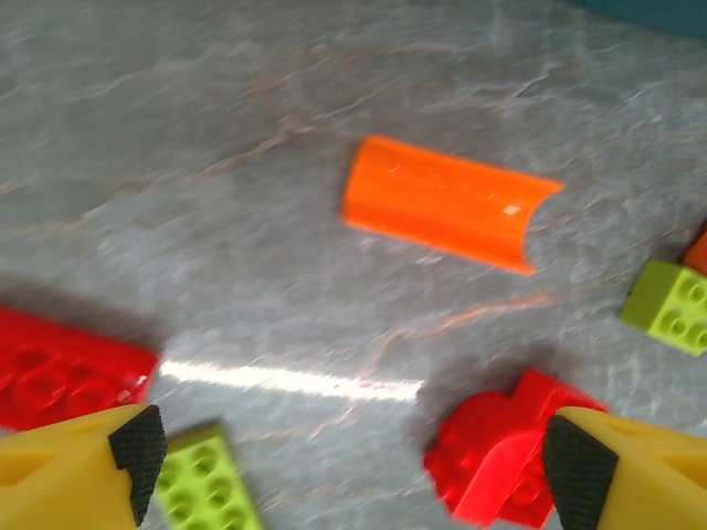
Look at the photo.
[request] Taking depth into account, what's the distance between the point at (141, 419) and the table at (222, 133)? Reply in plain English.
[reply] I get 10.5 cm.
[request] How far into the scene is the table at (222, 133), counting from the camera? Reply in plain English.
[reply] It's about 15.5 cm away.
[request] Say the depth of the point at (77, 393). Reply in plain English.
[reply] It's 14.6 cm away.
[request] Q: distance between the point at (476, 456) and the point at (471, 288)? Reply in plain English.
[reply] Looks like 6.7 cm.
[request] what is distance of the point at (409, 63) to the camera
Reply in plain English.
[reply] Around 16.1 cm.
